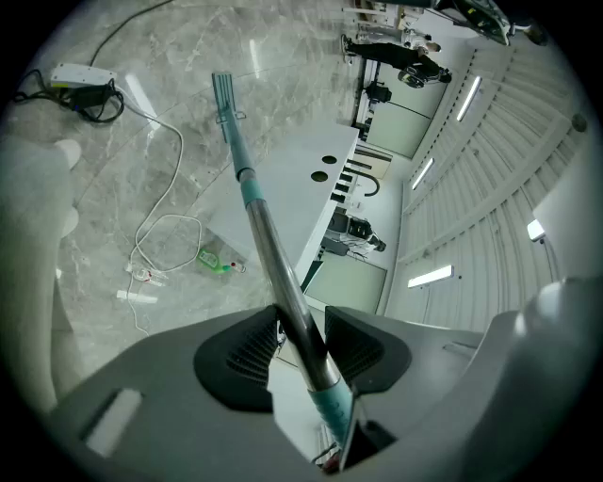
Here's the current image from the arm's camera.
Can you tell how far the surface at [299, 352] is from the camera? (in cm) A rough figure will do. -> 8
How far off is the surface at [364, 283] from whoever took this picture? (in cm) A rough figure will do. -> 378
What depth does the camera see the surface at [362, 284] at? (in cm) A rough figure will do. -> 378
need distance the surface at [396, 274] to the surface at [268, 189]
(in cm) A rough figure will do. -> 430
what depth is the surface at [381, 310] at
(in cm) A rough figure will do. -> 340
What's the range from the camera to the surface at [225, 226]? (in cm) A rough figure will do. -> 73
